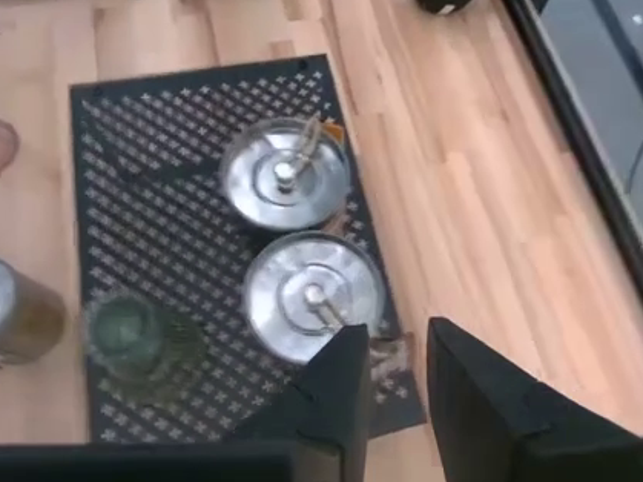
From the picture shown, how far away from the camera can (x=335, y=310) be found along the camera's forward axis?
0.27 m

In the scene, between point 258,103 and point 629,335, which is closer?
point 258,103

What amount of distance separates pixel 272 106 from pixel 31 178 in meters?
0.29

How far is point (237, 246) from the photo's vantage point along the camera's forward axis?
1.231 ft

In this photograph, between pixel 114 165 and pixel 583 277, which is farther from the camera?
pixel 583 277

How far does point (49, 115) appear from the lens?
571 mm

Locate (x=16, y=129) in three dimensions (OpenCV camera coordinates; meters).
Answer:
(-0.332, -0.121, 0.562)

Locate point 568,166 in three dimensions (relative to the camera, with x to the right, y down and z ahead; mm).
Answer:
(295, -89, 574)

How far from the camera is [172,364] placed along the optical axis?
0.32m

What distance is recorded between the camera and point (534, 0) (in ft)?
2.19

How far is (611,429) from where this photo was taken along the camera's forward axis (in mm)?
58

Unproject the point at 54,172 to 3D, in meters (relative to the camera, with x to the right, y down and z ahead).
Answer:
(-0.282, -0.072, 0.545)

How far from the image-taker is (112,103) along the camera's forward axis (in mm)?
416

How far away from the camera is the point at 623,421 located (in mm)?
462

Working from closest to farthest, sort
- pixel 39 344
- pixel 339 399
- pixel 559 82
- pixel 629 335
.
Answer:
pixel 339 399 → pixel 39 344 → pixel 629 335 → pixel 559 82

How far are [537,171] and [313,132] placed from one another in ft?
1.21

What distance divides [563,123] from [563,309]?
0.773ft

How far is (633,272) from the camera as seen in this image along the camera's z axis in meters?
0.52

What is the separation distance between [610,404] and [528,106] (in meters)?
0.36

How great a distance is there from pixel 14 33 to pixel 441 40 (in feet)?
1.71

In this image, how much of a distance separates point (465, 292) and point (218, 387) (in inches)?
11.19

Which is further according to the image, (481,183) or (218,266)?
(481,183)

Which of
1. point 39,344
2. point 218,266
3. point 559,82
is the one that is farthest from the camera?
point 559,82
